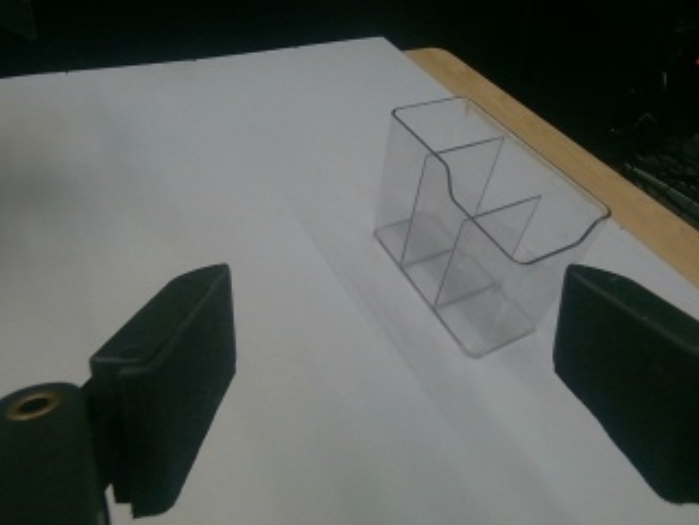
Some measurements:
Prompt: Report the depth value at the spot at (385,298). (in inches) Tell me briefly.
Response: About 12.7 inches from the camera.

Prompt: Which one's nearer, the spot at (354,267) or the spot at (420,355)? Tell me briefly.
Response: Should be the spot at (420,355).

Prompt: Which is further off, the spot at (280,469) or the spot at (12,278)? Tell me briefly.
Response: The spot at (12,278) is further away.

Prompt: Which is further into the scene, the spot at (143,134) or the spot at (536,333)? Tell me briefly.
Response: The more distant is the spot at (143,134).

Prompt: Not the pixel distance, the real one: how far is the spot at (280,469) from the spot at (354,267) (inches)? Tell me briefly.
Response: That's roughly 5.8 inches.

Prompt: For the log: distance between the spot at (536,333) and the spot at (143,134) (inches)? Tell me briefly.
Response: Approximately 14.3 inches.

Prompt: Straight-line distance, the spot at (420,355) to the spot at (12,278) (inches)? Tell me briefly.
Response: The distance is about 10.3 inches.

